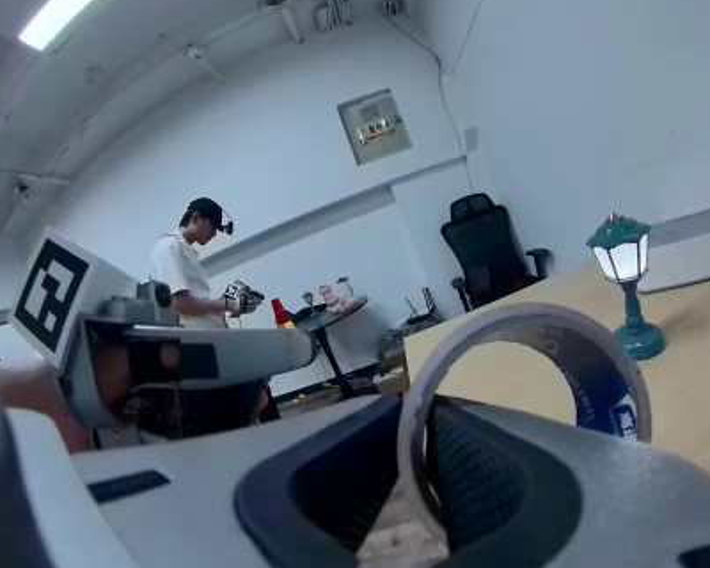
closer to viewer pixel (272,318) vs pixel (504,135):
Pixel (504,135)
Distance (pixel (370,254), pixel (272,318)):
1.0m
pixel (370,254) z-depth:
2.2m
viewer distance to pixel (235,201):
2.2m
